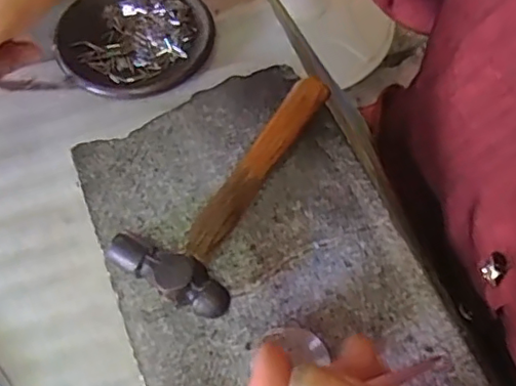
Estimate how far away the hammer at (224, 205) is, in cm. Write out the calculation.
Opposite edges: (116, 265), (327, 88)
Physical size across the line of sight ≈ 14.6 cm
Size in pixels = √((327 - 116)² + (265 - 88)²) = 275 px
Focal length ≈ 600 px
Distance from the camera = focal length × physical size / size in pixels = 600 × 14.6 / 275 = 31.9 cm
